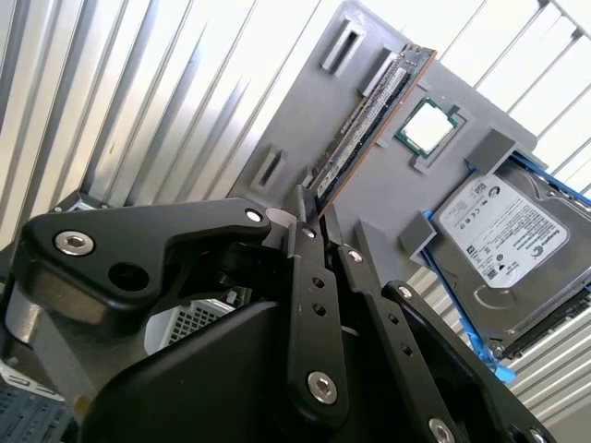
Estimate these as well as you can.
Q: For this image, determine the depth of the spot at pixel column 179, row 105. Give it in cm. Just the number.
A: 29.6
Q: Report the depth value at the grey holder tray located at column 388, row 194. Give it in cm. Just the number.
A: 33.3
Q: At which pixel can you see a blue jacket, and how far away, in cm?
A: Blue jacket not visible.
